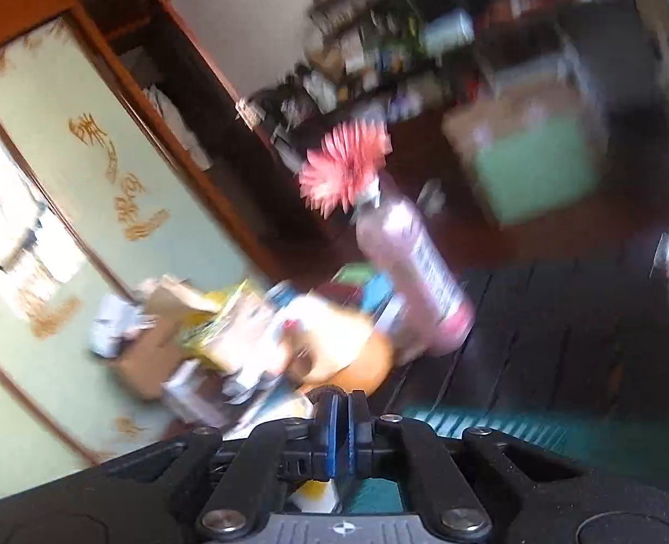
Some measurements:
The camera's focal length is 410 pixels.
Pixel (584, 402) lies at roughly 28.3 centimetres from the camera.
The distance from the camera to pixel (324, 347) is 42.7 centimetres.
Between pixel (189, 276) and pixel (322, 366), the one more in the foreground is pixel (322, 366).
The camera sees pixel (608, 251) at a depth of 39.6 centimetres.
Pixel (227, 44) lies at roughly 235.9 centimetres from the camera.
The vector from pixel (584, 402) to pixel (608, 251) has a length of 20.6 centimetres.
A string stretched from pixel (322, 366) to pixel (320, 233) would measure 214.9 centimetres.
